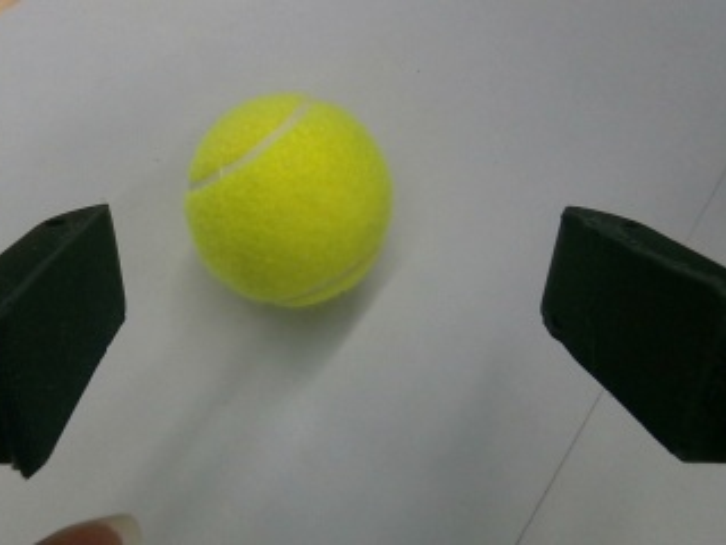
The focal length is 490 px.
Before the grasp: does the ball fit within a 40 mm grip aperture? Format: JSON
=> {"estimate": false}
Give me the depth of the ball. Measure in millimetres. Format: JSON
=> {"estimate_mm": 129}
